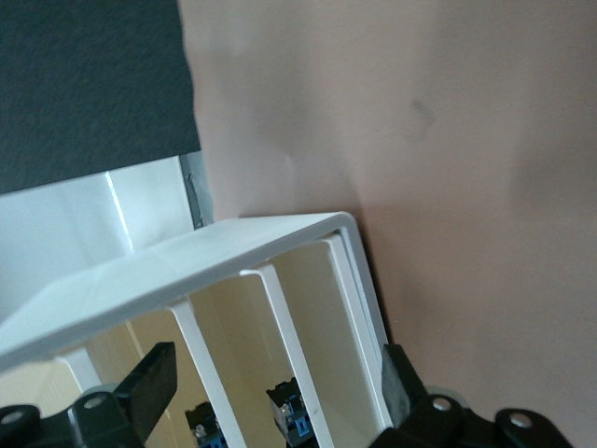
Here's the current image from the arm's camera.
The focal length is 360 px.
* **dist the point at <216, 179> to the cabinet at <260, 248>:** 43.0 centimeters
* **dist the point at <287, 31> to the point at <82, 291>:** 30.2 centimeters
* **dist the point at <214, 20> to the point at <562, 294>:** 47.5 centimeters
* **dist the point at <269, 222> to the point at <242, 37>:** 21.0 centimeters
